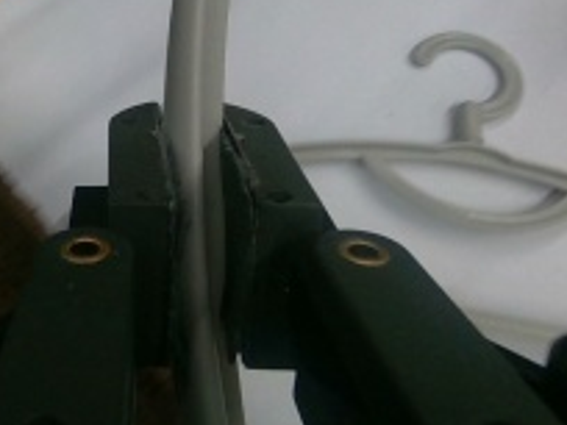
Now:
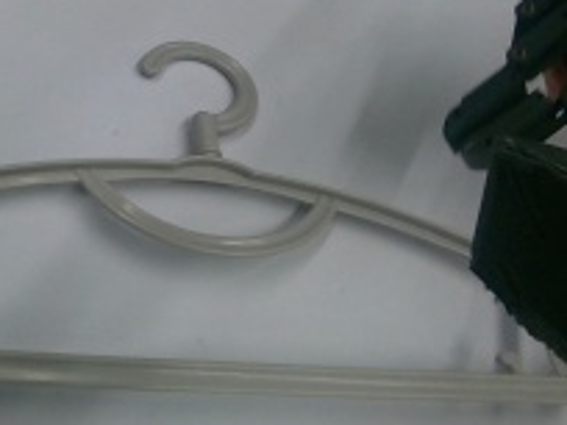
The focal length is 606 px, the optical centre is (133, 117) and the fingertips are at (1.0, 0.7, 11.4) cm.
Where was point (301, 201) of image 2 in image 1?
[557, 187]
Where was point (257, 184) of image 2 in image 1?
[514, 169]
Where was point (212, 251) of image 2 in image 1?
[466, 222]
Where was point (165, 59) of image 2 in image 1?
[435, 50]
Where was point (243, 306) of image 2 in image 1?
[491, 268]
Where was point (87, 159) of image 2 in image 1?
[366, 140]
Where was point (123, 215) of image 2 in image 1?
[393, 186]
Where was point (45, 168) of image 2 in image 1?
[331, 146]
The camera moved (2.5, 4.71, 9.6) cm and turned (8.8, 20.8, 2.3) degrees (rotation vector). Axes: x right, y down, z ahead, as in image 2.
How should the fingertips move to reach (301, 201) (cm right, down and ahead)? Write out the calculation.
In image 1: (557, 187)
Lens distortion: small
Corrected for the turn = (557, 187) rotated by (-8.8, -20.8, -2.3) degrees = (296, 255)
Shift in y = 255 - 201 = 54 px
Pixels from centre = 255 - 117 = 138 px
Depth = (focal length · move down - pixels from centre · move ahead) / shift = (606 · 4.71 - 138 · 9.6) / 54 = (2854.26 - 1324.8) / 54 = 1529.46 / 54 = 28.3 cm
Right of the camera = (x - centre x) · depth / focal length = (301 - 133) · 28.3 / 606 = 7.8 cm
Down from the camera = (y - centre y) · depth / focal length = (201 - 117) · 28.3 / 606 = 3.9 cm
Offset = (right, down, depth) - fingertips = (7.8, 3.9, 28.3) - (1.0, 0.7, 11.4) = (6.8, 3.2, 16.9) cm
Is that point where the fingertips would close? no
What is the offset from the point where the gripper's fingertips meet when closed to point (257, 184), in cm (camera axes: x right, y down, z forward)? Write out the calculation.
In image 1: (514, 169)
Lens distortion: small
Corrected for the turn = (514, 169) rotated by (-8.8, -20.8, -2.3) degrees = (262, 242)
Shift in y = 242 - 184 = 58 px
Pixels from centre = 242 - 117 = 125 px
Depth = (focal length · move down - pixels from centre · move ahead) / shift = (606 · 4.71 - 125 · 9.6) / 58 = (2854.26 - 1200) / 58 = 1654.26 / 58 = 28.5 cm
Right of the camera = (x - centre x) · depth / focal length = (257 - 133) · 28.5 / 606 = 5.8 cm
Down from the camera = (y - centre y) · depth / focal length = (184 - 117) · 28.5 / 606 = 3.2 cm
Offset = (right, down, depth) - fingertips = (5.8, 3.2, 28.5) - (1.0, 0.7, 11.4) = (4.8, 2.5, 17.1) cm
Is that point where the fingertips would close? no
